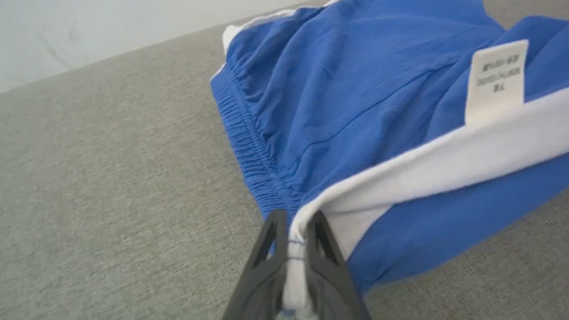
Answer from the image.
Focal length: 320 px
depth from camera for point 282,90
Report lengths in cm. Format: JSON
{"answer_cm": 20.4}
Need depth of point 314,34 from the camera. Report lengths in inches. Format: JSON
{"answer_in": 9.0}
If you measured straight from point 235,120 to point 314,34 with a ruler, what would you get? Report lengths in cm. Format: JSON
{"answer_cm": 8.9}
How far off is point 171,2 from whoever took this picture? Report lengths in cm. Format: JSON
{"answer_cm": 48.9}
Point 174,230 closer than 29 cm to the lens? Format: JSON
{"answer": true}
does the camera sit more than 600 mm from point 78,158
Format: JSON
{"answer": false}
